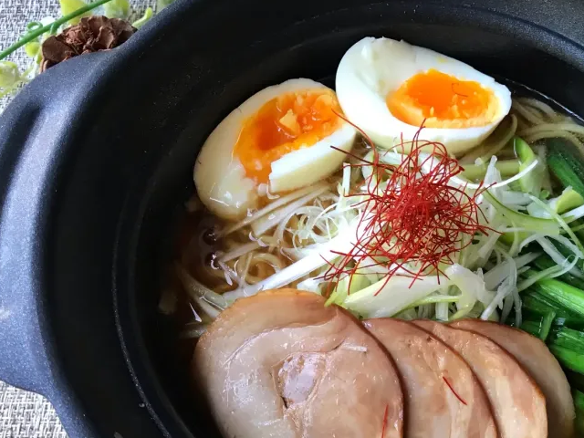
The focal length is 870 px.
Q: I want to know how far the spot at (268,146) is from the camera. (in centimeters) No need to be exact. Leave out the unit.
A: 30
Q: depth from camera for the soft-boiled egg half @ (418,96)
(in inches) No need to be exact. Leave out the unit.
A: 12
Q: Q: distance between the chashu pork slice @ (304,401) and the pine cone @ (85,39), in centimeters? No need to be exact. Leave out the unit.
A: 15
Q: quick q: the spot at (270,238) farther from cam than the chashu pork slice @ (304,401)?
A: yes
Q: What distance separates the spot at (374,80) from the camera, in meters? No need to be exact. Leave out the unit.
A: 0.29
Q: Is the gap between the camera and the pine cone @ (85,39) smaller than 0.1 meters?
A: no
